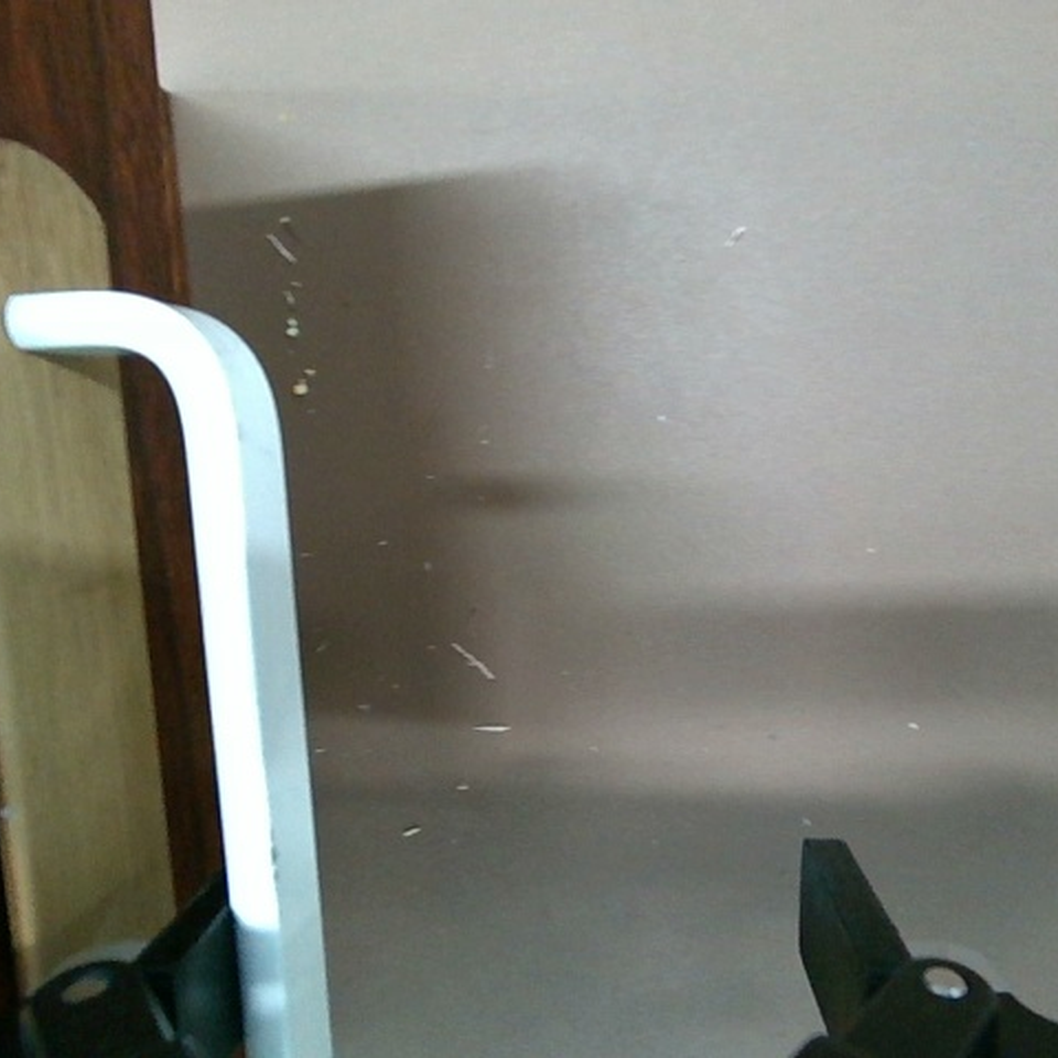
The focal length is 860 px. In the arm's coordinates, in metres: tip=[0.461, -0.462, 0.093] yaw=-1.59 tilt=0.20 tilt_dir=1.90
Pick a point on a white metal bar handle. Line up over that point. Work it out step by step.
White metal bar handle: pixel (247, 662)
Where the gripper would land: (636, 688)
Offset right in the picture ≈ -0.029 m
Offset up in the picture ≈ 0.052 m
Picture right, in the arm's axes = (cos(yaw), sin(yaw)) = (cos(-1.59), sin(-1.59)) = (-0.019, -1.000)
Picture up, in the arm's axes = (-sin(yaw), cos(yaw)) = (1.000, -0.019)
Move = offset right × picture right + offset up × picture up = -0.029 × (-0.019, -1.000) + 0.052 × (1.000, -0.019) = (0.053, 0.028) m
Target = tip + move = (0.461, -0.462) + (0.053, 0.028) = (0.514, -0.434) m
Length of the move = √(0.053² + 0.028²) = 0.060 m
Already lined up (within 0.02 m)? 0.060 ≥ 0.02, so no
